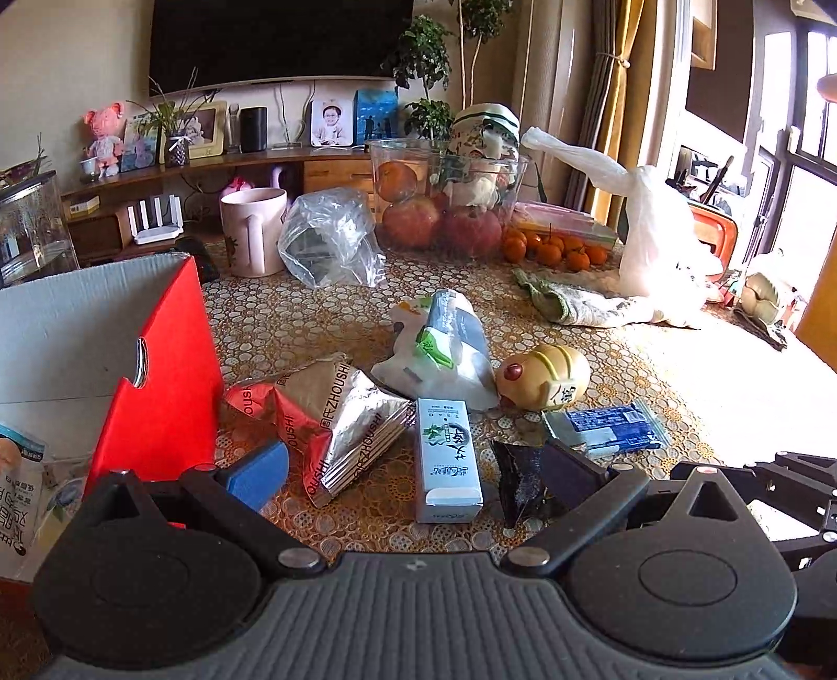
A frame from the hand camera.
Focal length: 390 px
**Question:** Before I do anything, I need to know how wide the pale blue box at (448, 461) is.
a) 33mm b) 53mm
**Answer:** a)

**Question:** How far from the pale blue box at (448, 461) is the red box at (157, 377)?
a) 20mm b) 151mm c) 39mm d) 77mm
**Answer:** b)

